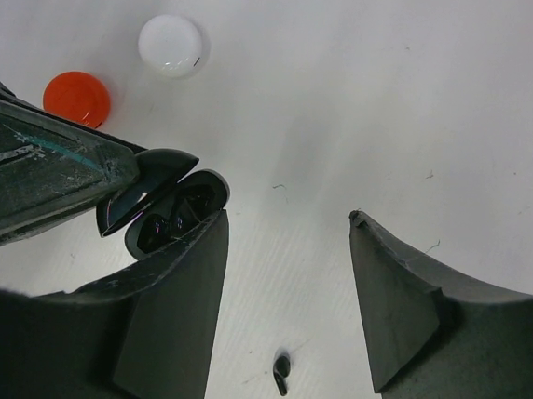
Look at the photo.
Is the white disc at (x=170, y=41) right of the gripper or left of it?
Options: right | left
left
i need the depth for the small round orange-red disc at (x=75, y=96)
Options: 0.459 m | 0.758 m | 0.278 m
0.278 m
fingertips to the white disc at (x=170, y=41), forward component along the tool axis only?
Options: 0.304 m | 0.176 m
0.176 m
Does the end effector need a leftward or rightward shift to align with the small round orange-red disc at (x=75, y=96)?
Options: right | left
left
